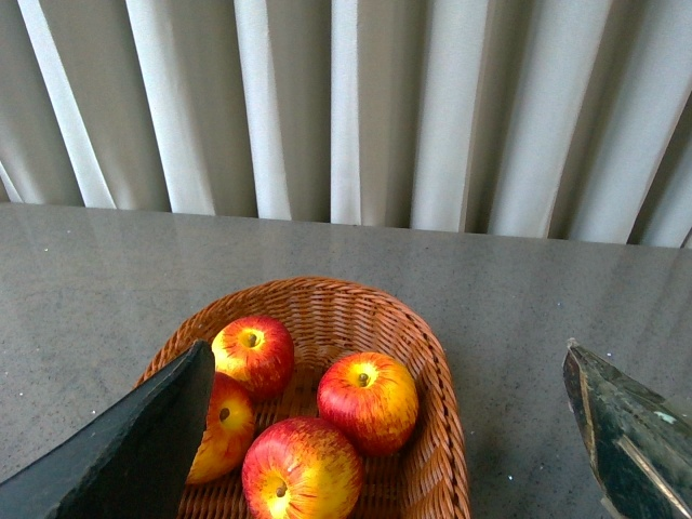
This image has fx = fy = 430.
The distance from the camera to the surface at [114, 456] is 6 cm.
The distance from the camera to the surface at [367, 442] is 29 cm.
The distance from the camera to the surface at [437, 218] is 67 cm.
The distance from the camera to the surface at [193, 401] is 9 cm.
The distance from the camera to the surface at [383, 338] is 41 cm.
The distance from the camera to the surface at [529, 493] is 32 cm.
